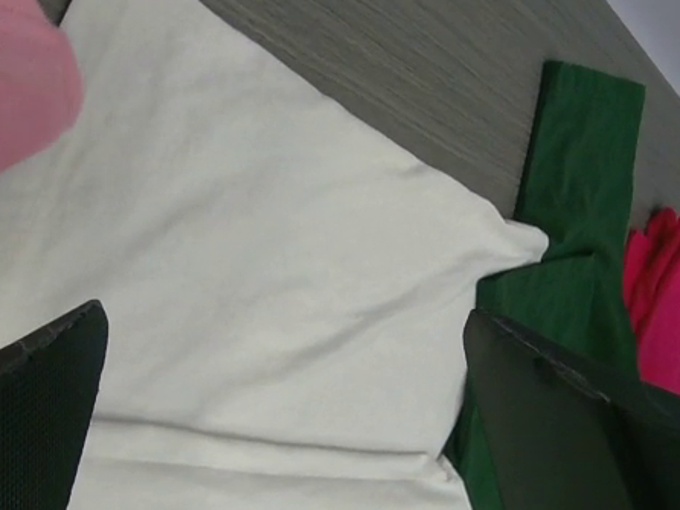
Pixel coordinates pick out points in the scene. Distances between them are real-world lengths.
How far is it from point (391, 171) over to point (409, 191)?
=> 0.9 in
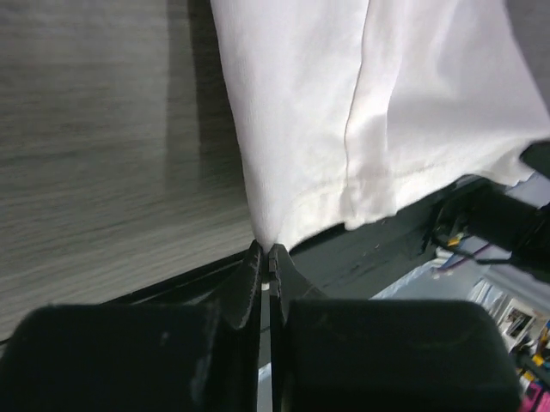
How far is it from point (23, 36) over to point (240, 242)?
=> 5.2 in
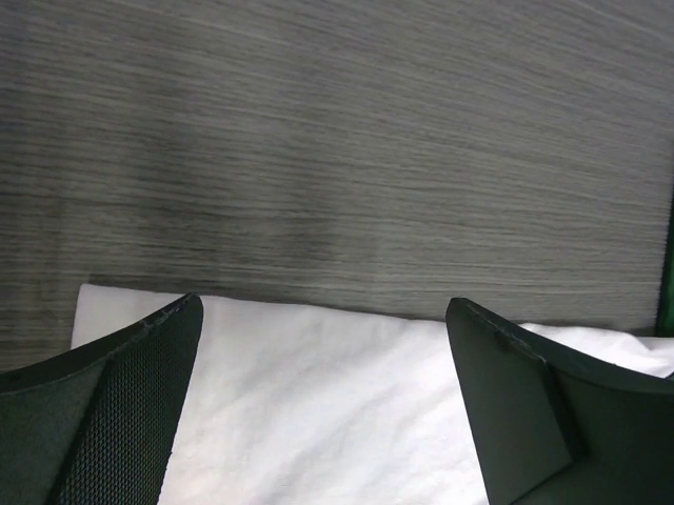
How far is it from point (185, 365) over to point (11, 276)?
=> 3.0 in
